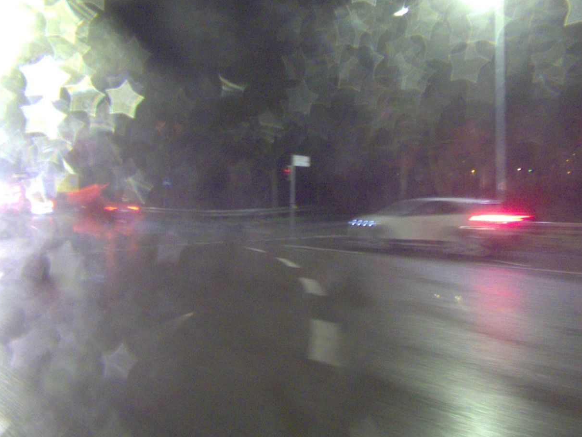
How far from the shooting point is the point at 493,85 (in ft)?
91.1

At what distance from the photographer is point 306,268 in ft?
32.5

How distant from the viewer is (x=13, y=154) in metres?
12.8

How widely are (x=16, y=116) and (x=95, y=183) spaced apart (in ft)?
157

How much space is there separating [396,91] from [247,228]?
9.56 meters

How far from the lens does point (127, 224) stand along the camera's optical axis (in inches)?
922

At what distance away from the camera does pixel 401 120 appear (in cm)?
2226

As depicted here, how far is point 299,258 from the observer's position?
1175 cm

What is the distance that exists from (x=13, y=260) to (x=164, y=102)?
60108mm

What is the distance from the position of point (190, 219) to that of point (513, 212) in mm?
20703

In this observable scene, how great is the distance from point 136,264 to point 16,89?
633 cm

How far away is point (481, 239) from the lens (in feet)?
38.4

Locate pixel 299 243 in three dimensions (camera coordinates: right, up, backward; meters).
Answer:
(0.29, -0.86, -17.16)

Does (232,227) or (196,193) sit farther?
(196,193)

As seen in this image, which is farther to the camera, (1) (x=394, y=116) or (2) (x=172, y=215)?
(2) (x=172, y=215)

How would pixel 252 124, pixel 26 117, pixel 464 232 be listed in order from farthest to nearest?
pixel 252 124, pixel 26 117, pixel 464 232

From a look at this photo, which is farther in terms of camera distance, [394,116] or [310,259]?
[394,116]

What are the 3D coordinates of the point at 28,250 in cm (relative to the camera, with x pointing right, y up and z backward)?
(-763, -90, -1366)

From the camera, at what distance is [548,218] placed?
433 inches

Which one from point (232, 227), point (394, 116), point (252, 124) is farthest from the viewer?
point (252, 124)

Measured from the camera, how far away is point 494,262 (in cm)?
1143

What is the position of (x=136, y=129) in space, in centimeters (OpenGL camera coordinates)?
(-1341, 745, -4053)

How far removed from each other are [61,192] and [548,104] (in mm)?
50692
